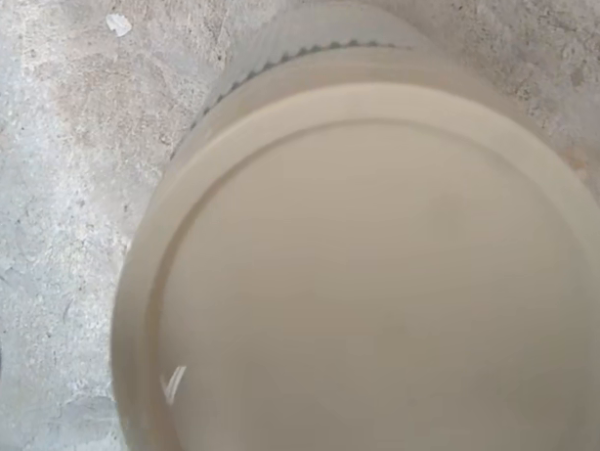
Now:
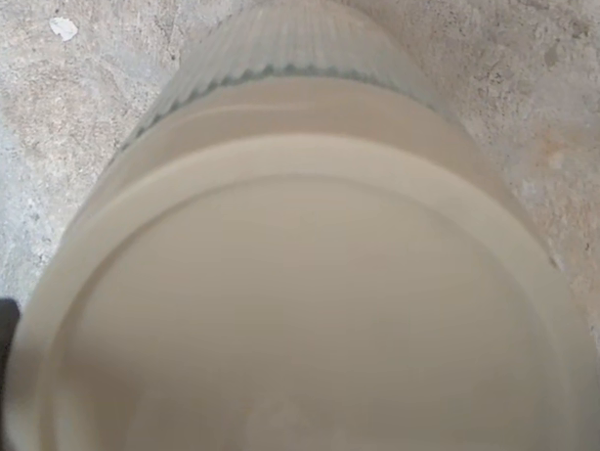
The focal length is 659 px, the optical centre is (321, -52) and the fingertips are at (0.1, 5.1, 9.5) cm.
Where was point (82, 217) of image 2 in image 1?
[174, 165]
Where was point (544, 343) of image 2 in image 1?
[595, 305]
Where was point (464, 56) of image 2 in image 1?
[494, 71]
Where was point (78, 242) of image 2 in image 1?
[172, 187]
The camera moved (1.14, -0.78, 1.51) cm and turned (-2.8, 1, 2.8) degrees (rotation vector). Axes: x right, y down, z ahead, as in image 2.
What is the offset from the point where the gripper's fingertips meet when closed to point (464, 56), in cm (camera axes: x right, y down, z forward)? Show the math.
Same point in image 1: (494, 71)
Lens distortion: small
With the camera's turn undone = (494, 71) rotated by (2.8, -1, -2.8) degrees = (485, 29)
Parallax in y = 29 − 56 = -27 px
Pixels from centre = 29 − (-52) = 81 px
Depth = (focal length × move down − pixels from centre × move ahead) / parallax = (659 × (-0.78) − 81 × 1.51) / (-27) = (-514.02 − 122.31) / (-27) = -636.33 / (-27) = 23.6 cm
Right of the camera ≈ 5.1 cm
Down from the camera ≈ 3.6 cm
Offset = (right, down, depth) − fingertips = (5.1, 3.6, 23.6) − (0.1, 5.1, 9.5) = (5.0, -1.5, 14.1) cm
Between the fingers? no
